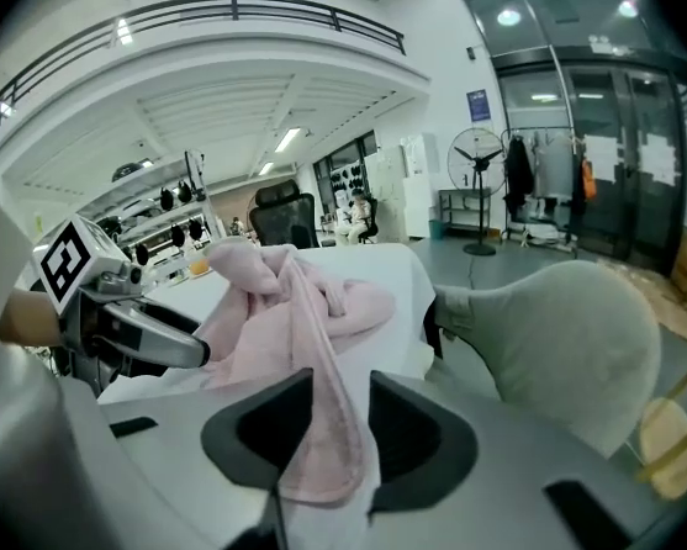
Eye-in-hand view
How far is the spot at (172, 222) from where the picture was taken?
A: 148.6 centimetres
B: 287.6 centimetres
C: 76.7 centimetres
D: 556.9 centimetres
A
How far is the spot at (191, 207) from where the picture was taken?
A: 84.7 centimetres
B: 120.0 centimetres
B
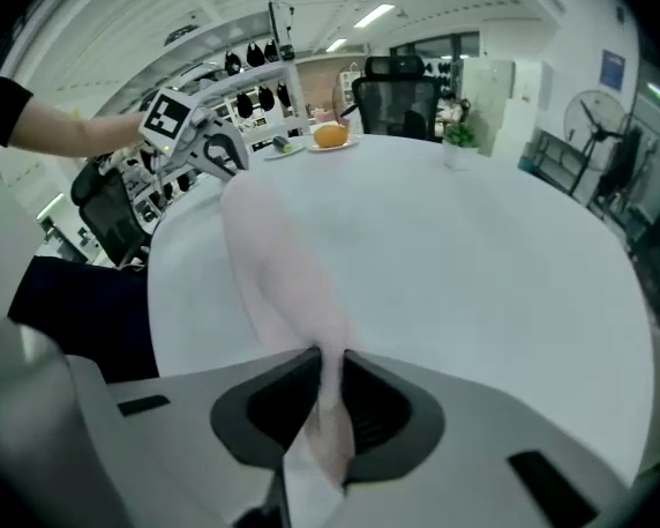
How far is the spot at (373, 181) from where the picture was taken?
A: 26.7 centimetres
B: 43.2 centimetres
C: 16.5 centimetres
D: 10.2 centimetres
A
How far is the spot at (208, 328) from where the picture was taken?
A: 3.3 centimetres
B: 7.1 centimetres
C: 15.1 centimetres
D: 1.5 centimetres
C
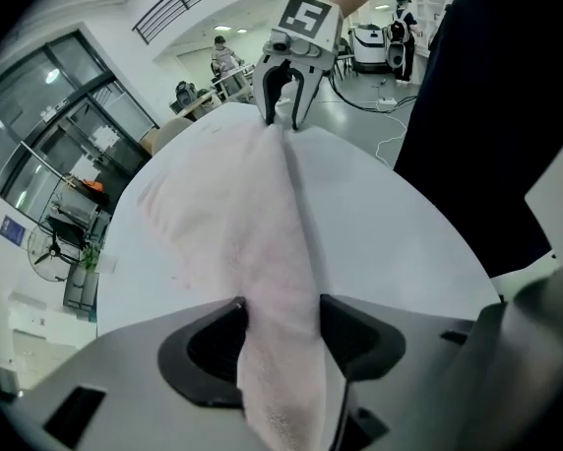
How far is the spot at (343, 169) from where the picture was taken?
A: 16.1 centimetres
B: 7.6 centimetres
A
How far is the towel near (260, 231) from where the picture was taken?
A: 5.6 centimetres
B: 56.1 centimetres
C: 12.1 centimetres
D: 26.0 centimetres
C
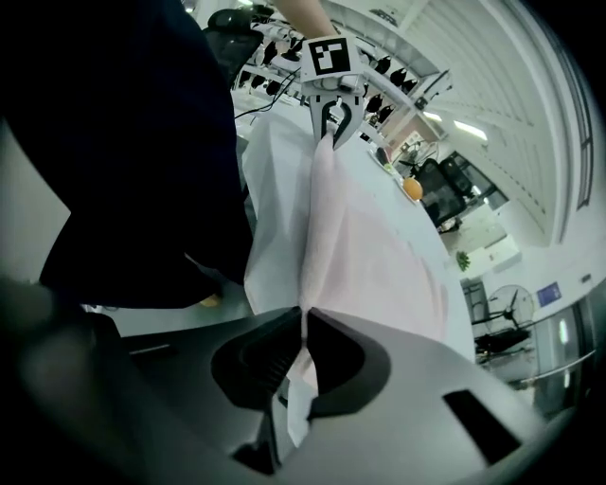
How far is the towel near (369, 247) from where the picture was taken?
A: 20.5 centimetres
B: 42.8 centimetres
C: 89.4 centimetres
A
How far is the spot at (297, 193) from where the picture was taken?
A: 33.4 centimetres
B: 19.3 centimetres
B
